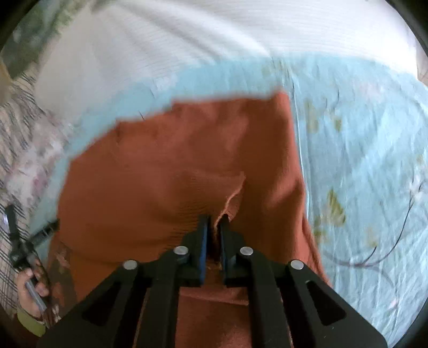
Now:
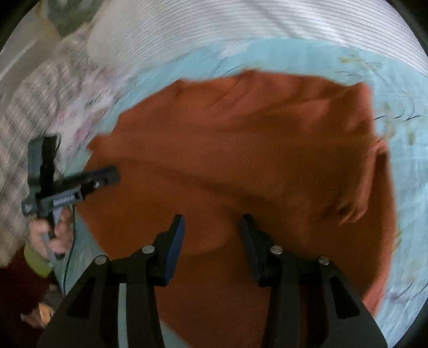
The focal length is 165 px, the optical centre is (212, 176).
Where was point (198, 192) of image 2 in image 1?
[150, 224]
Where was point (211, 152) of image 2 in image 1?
[154, 187]
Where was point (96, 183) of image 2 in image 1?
moved
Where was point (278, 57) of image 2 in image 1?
[205, 82]
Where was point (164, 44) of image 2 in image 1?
[103, 85]
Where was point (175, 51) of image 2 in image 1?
[113, 91]
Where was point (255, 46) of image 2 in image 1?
[183, 75]
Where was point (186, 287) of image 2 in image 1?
hidden
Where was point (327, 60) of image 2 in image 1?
[250, 75]
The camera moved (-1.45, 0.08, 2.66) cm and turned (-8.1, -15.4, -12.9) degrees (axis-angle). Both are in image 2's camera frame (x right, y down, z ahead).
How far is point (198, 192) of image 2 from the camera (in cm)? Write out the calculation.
Match in image 1: (150, 224)
Lens distortion: too large to triangulate
Depth ≈ 15.9 cm
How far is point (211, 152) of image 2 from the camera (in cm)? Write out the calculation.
Match in image 1: (154, 187)
Lens distortion: small
With the camera's turn undone = (154, 187) rotated by (8.1, 15.4, 12.9) degrees = (202, 156)
Shift in x = 202 - 211 = -9 px, too small to triangulate
Depth ≈ 17.1 cm
